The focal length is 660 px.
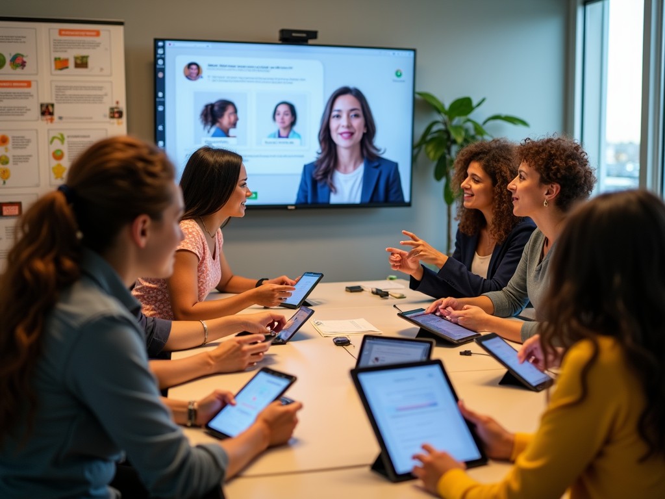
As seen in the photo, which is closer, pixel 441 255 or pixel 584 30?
pixel 441 255

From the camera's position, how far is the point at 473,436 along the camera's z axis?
54.0 inches

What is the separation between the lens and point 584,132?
5094 mm

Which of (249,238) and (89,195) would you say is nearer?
(89,195)

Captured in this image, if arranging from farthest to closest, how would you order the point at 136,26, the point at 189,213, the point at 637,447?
the point at 136,26, the point at 189,213, the point at 637,447

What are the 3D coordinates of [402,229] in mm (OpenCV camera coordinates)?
(528, -150, 5008)

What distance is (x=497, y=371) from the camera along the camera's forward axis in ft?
6.56

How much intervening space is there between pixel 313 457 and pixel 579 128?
4.41 m

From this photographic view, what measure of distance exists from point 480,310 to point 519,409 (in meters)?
0.68

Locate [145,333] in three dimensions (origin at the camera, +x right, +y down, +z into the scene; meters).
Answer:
(-0.60, 0.27, 2.12)

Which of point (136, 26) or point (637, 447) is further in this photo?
point (136, 26)

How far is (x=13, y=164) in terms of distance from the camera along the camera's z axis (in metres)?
4.13

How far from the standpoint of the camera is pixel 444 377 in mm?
1367

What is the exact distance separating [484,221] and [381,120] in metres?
1.62

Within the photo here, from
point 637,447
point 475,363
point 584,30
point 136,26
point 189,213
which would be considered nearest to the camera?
point 637,447

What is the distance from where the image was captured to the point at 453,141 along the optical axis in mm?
4742

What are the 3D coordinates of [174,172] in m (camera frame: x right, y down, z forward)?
(-0.32, -0.16, 1.33)

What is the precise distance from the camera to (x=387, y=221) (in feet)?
16.3

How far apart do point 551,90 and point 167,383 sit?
14.2ft

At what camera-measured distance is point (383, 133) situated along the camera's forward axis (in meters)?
4.72

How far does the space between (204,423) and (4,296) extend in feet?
1.96

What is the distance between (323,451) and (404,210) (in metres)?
3.64

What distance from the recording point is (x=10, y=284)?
45.8 inches
